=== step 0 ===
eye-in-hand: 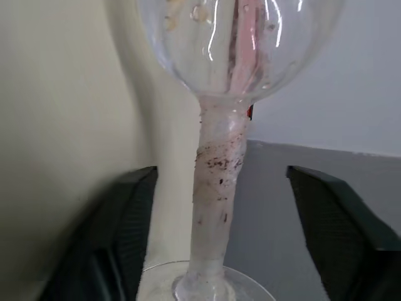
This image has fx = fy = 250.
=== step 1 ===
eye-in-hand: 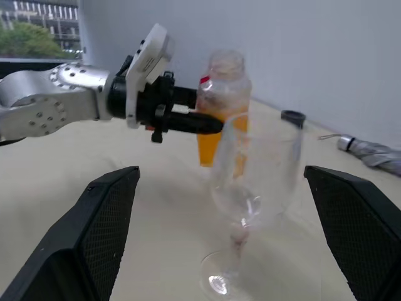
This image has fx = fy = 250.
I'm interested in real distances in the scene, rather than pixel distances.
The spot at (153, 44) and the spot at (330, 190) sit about 22.7cm from each other.
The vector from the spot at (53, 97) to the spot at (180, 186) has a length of 21.7cm.
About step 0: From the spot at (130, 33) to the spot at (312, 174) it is 8.7cm.
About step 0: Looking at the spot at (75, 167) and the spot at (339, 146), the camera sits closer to the spot at (75, 167).
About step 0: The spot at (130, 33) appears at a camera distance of 9.6cm.
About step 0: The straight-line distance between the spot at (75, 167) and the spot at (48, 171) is 0.8cm.
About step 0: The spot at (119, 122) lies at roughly 9.4cm from the camera.
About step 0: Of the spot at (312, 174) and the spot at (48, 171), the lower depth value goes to the spot at (48, 171).
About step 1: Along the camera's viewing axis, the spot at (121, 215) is 8.1cm out.
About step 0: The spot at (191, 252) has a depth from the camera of 10.2cm.
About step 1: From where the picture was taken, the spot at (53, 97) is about 26.7cm away.
